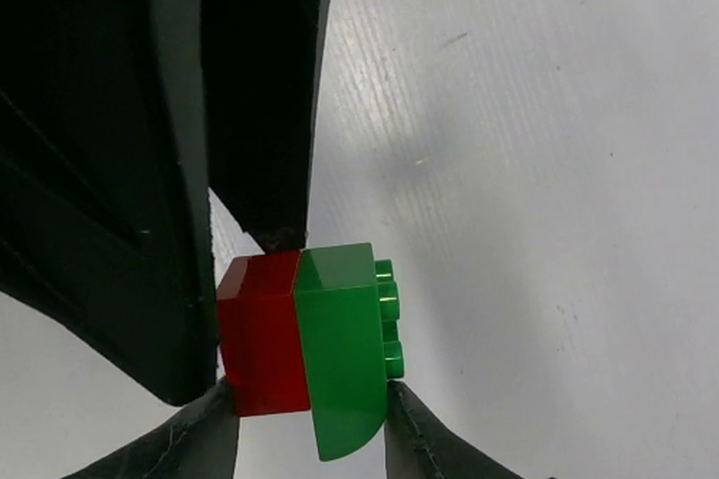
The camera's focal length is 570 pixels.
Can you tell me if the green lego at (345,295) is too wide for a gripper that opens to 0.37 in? yes
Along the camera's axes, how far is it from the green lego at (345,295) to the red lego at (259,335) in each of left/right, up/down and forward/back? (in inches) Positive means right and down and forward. [-0.8, +0.4, +0.2]
